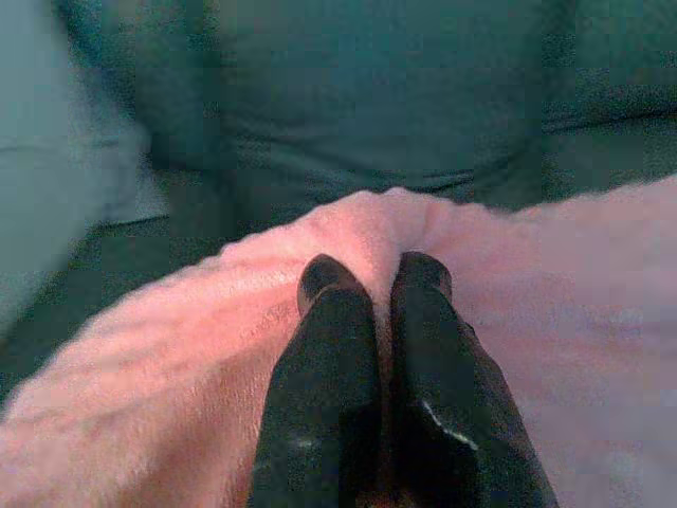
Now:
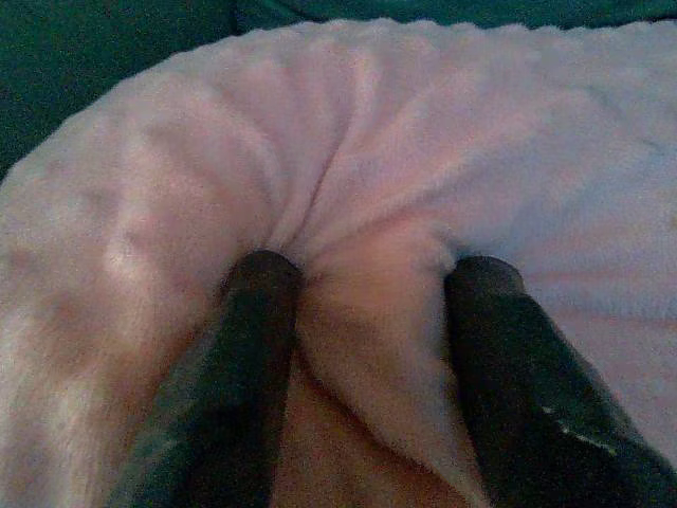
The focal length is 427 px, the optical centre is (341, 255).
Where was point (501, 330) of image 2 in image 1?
on the gripper
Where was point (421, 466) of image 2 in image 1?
out of view
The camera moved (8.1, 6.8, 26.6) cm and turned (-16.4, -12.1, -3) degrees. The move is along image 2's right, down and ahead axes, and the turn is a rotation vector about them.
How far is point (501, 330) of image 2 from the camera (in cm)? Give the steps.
In image 1: it moves with the camera, so can't triangulate
Depth by eye ≈ 6.7 cm
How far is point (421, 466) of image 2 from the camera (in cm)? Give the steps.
In image 1: out of view, so can't triangulate
Depth by eye ≈ 6.8 cm
